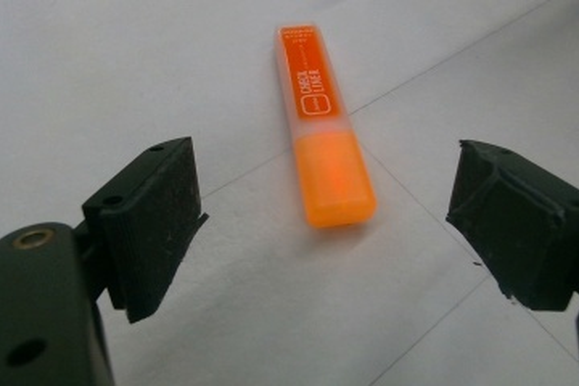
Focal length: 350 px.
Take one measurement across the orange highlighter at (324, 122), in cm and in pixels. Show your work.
True size ≈ 2.4 cm
Endpoints: (291, 130), (348, 118)
Apparent size = √((348 − 291)² + (130 − 118)²) = 58 px
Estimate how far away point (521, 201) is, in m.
0.065
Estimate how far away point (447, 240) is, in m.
0.139
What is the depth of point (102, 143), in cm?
15.7
